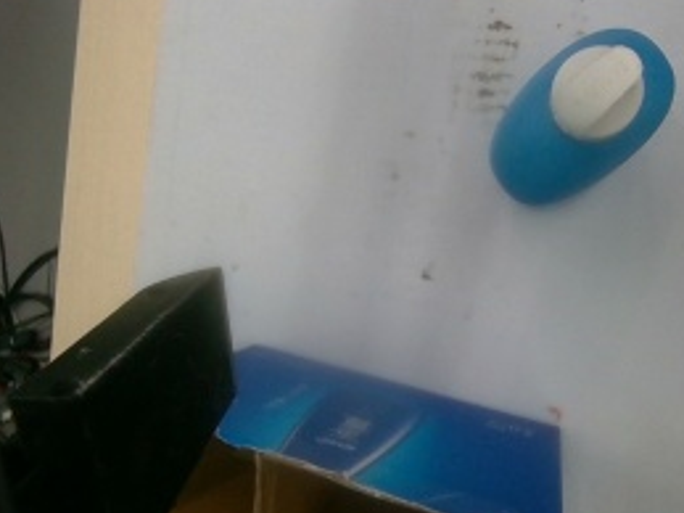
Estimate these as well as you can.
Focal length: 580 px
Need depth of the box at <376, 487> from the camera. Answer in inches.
10.8
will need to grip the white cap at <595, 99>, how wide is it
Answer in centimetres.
3.1
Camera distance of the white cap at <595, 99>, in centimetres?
20.2
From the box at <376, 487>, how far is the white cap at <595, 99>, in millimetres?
196
